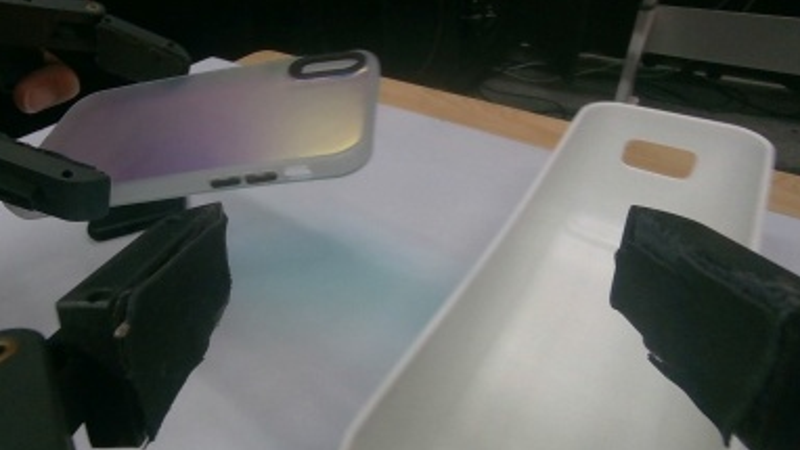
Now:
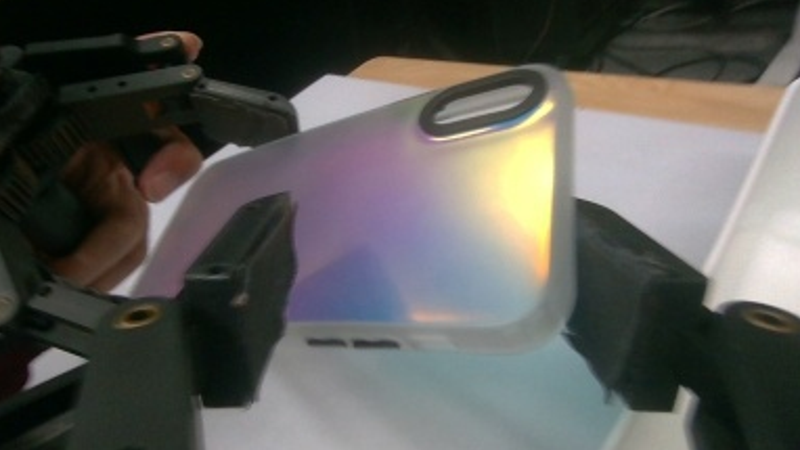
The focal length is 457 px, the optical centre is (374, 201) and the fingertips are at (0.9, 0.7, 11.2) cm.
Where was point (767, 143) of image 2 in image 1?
[558, 150]
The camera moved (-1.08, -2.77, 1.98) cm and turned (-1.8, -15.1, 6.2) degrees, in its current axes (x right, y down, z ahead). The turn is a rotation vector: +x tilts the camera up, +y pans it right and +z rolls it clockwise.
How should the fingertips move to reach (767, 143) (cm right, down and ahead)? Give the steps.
In image 1: (558, 150)
Lens distortion: small
With the camera's turn undone = (558, 150) rotated by (1.8, 15.1, -6.2) degrees = (711, 96)
Parallax in x = 711 - 767 = -56 px
Pixels from centre = 711 - 374 = 337 px
Depth = (focal length × move right - pixels from centre × move ahead) / parallax = (457 × (-1.08) - 337 × 1.98) / (-56) = (-493.56 - 667.26) / (-56) = -1160.82 / (-56) = 20.7 cm
Right of the camera ≈ 18.0 cm
Down from the camera ≈ -2.7 cm
Offset = (right, down, depth) - fingertips = (18.0, -2.7, 20.7) - (0.9, 0.7, 11.2) = (17.1, -3.4, 9.5) cm
Would closing now pinch that exact spot? no
